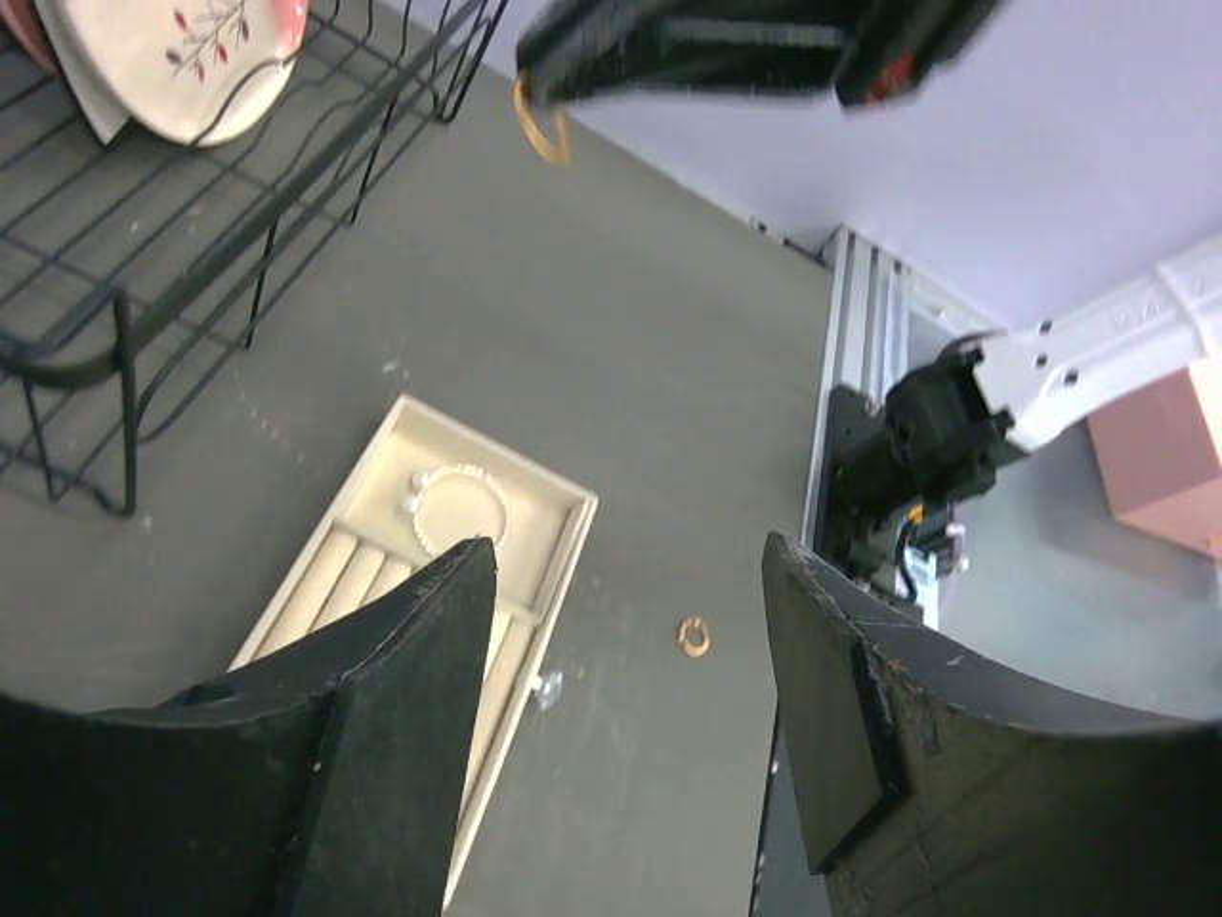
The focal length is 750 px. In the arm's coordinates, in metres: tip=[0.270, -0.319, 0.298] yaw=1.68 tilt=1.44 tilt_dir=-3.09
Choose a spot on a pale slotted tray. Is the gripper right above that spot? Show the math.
Pale slotted tray: pixel (363, 549)
Going straight down, the gripper lands at: (401, 769)
Error right in the image ~ -0.039 m
Error up in the image ~ 0.105 m
Image right, in the arm's axes = (cos(yaw), sin(yaw)) = (cos(1.68), sin(1.68)) = (-0.109, 0.994)
Image up, in the arm's axes = (-sin(yaw), cos(yaw)) = (-0.994, -0.109)
Move = error right * image right + error up * image up = -0.039 * (-0.109, 0.994) + 0.105 * (-0.994, -0.109) = (-0.100, -0.050) m
Target = tip + move = (0.270, -0.319) + (-0.100, -0.050) = (0.170, -0.369) m
Distance to move = sqrt((-0.100)**2 + (-0.050)**2) = 0.112 m
Lined up (within 0.02 m)? 0.112 >= 0.02, so no
